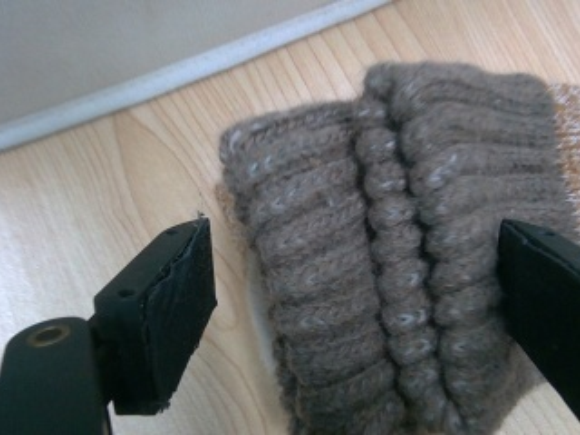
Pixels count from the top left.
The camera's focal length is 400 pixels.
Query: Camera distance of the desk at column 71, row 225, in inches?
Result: 6.2
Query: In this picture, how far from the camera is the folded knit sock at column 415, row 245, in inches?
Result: 3.1
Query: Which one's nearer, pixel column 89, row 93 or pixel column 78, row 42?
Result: pixel column 78, row 42
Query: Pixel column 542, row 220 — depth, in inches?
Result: 3.5
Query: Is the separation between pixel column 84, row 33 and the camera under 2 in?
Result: No
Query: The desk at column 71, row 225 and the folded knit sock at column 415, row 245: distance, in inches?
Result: 5.3
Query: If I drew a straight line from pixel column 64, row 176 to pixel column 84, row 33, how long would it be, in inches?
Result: 2.3
